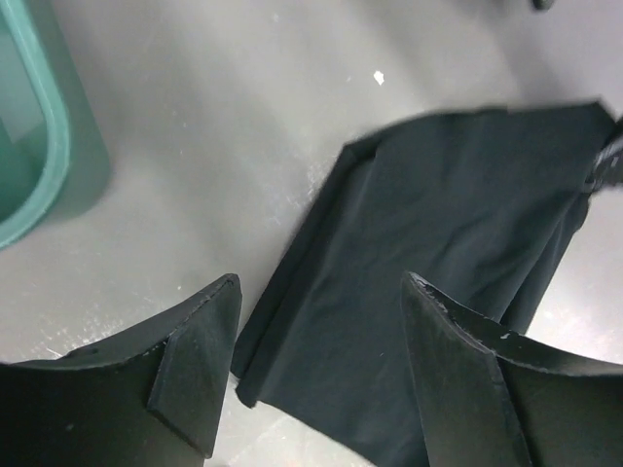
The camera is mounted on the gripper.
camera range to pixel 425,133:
8.1 in
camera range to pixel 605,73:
9.4 in
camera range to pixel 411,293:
5.2 in
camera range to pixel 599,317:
9.8 in
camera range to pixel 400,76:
7.9 in
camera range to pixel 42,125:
6.1 in
